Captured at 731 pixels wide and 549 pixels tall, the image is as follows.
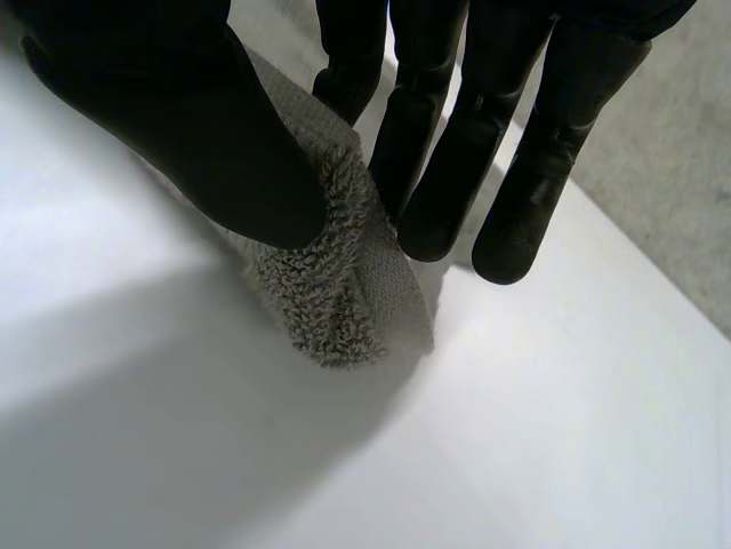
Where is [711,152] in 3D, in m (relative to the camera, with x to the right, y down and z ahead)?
(0.414, -0.140, 0.527)

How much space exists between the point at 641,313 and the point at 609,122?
25.7 centimetres

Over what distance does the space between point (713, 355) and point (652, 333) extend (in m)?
0.107

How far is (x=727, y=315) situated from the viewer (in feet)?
1.829

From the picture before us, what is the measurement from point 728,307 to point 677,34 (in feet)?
1.094

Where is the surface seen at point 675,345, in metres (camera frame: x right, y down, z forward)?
(0.341, 0.082, 0.483)

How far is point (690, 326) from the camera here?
20.65 inches

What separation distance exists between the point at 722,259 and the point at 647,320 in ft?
0.530

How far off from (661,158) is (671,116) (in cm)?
5.0

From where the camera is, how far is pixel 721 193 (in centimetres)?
53.1

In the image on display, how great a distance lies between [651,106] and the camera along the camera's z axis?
1.803ft

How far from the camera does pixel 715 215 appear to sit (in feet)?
1.772

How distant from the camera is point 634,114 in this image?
56.2 centimetres

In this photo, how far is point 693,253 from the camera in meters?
0.562

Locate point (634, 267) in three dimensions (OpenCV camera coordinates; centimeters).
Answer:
(33.1, -0.4, 54.1)

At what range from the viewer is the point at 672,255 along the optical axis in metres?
0.576

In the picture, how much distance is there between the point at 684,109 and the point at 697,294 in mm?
231

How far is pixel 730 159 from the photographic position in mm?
519
